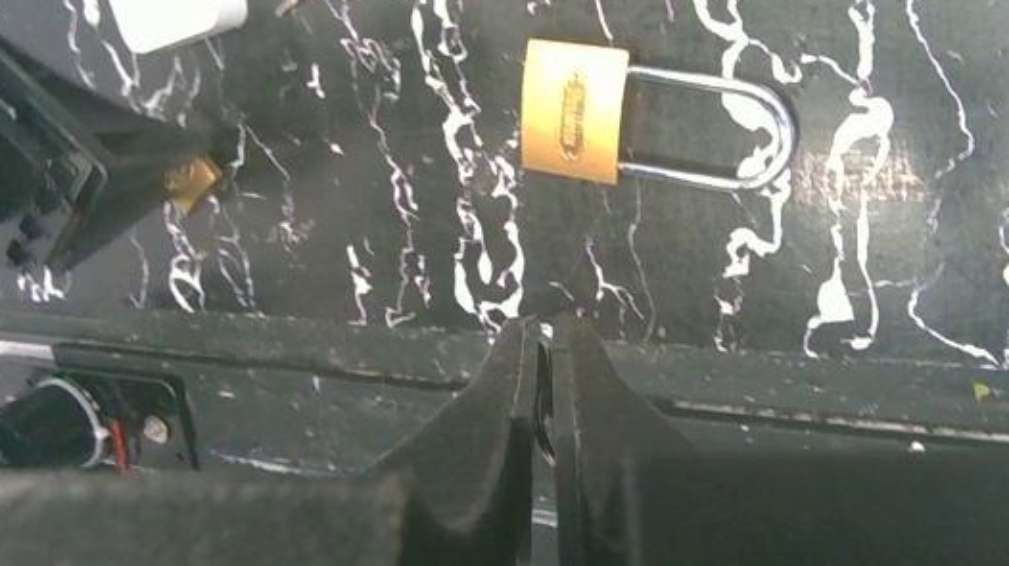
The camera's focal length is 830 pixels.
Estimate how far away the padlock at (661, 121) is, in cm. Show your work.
True size: about 11.3 cm
Endpoints: (522, 105), (794, 138)
Size in the image = sqrt((794 - 522)^2 + (138 - 105)^2) = 274 px
Depth = focal length * true size / size in the image = 830 * 11.3 / 274 = 34.2 cm
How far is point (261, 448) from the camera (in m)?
0.52
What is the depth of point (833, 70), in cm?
31.8
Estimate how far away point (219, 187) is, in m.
0.47
